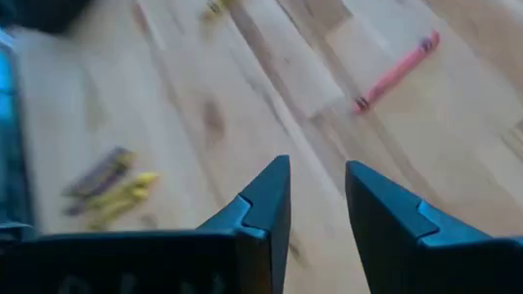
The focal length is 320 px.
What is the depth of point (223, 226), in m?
0.06
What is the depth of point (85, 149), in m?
0.36
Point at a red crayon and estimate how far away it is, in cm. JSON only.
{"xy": [397, 71], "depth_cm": 23.4}
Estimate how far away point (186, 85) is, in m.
0.32
